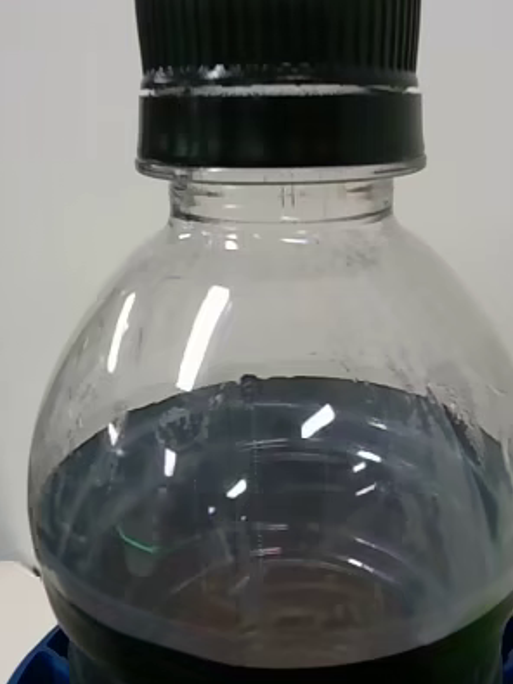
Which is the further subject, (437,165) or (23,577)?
(23,577)

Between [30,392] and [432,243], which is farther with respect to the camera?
[30,392]

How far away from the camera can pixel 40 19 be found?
609 mm

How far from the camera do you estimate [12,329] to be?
81.7cm

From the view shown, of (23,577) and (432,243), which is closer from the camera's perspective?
(432,243)

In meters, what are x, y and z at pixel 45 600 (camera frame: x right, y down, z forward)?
(-0.267, 0.329, 0.854)

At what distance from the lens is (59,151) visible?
63.5 cm

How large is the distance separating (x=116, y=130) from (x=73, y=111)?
0.227 ft

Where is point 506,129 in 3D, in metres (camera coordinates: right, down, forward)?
(0.117, -0.099, 0.320)

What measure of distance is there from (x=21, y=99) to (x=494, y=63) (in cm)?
49.2

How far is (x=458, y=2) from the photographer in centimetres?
32.7

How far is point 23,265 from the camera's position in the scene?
2.463 ft

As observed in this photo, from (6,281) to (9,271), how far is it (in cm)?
2.2

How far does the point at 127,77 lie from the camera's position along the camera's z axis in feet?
1.749

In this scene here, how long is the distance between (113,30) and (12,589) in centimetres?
70.0

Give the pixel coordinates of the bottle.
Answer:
(281, 522)

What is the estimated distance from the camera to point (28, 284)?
750 mm

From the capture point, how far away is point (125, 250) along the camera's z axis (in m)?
0.591
